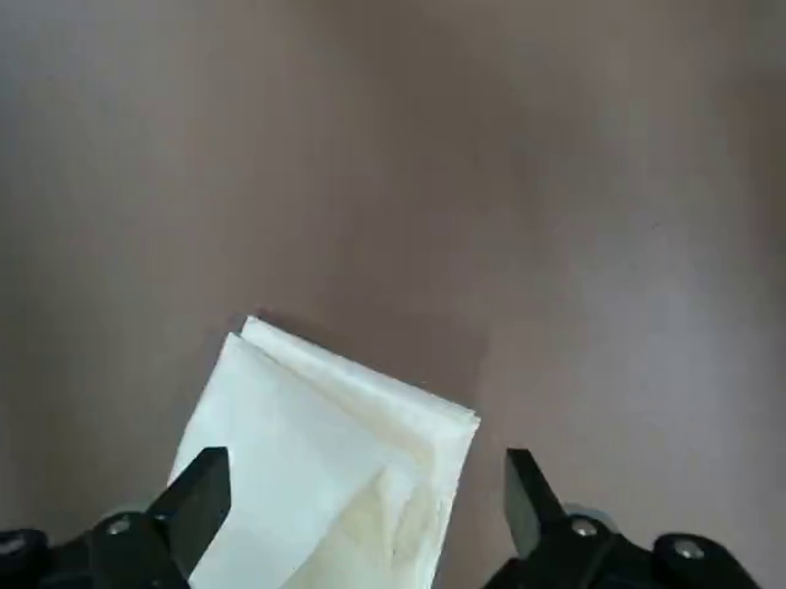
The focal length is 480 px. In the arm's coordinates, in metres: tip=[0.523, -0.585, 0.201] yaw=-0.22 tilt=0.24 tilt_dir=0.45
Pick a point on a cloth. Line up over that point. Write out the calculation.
Cloth: at (348, 457)
Spot straight below the gripper: (339, 379)
Error right in the image: about 0.006 m
Error up in the image: about -0.054 m
Image right, in the arm's axes = (cos(yaw), sin(yaw)) = (cos(-0.22), sin(-0.22)) = (0.976, -0.218)
Image up, in the arm's axes = (-sin(yaw), cos(yaw)) = (0.218, 0.976)
Move = error right * image right + error up * image up = 0.006 * (0.976, -0.218) + (-0.054) * (0.218, 0.976) = (-0.006, -0.054) m
New position = tip + move = (0.523, -0.585) + (-0.006, -0.054) = (0.517, -0.639) m
Length of the move = sqrt((-0.006)^2 + (-0.054)^2) = 0.054 m
Already lined up (within 0.02 m)? 0.054 >= 0.02, so no
